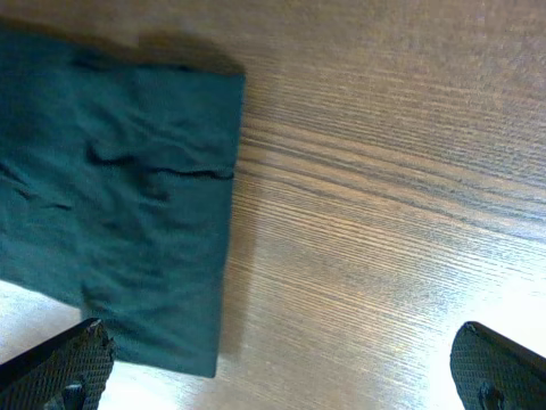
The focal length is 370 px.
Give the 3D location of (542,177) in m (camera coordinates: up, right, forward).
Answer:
(0.014, 0.137, 0.183)

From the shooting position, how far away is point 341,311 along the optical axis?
24.4 cm

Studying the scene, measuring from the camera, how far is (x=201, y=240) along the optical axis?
0.246 metres

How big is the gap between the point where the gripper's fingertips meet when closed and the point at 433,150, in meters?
0.150

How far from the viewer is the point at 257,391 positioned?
0.288 metres

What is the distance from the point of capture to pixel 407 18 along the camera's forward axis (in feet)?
0.619

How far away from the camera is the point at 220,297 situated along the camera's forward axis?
0.259m

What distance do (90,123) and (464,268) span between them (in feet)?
0.854

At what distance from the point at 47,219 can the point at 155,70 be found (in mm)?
176

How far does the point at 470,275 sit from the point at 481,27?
0.430 feet

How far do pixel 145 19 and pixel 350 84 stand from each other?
0.481ft

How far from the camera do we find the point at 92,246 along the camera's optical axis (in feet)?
0.918

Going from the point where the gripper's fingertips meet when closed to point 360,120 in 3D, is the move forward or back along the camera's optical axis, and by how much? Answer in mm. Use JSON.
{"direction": "forward", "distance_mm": 115}

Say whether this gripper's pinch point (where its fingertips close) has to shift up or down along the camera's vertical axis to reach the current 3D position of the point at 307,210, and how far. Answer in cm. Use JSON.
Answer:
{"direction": "up", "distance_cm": 3.1}

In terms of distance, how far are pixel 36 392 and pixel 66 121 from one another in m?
0.242

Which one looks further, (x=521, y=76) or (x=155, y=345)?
(x=155, y=345)

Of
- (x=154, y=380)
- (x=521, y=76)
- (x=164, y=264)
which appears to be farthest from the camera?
(x=154, y=380)

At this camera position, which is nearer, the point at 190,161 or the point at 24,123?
the point at 190,161

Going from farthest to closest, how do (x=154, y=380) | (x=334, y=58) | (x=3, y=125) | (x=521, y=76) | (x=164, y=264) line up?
1. (x=154, y=380)
2. (x=3, y=125)
3. (x=164, y=264)
4. (x=334, y=58)
5. (x=521, y=76)

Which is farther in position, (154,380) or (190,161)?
(154,380)

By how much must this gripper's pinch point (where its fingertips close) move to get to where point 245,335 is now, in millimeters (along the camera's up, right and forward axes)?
(-64, -23, 185)

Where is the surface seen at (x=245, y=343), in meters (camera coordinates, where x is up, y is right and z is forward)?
(-0.105, -0.021, 0.281)

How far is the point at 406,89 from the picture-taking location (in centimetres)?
19.7

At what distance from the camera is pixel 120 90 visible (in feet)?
0.791

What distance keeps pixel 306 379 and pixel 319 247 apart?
10.4 centimetres

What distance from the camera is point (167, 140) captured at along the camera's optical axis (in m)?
0.239

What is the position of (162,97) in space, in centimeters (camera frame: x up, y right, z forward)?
(6.7, -6.9, 23.0)
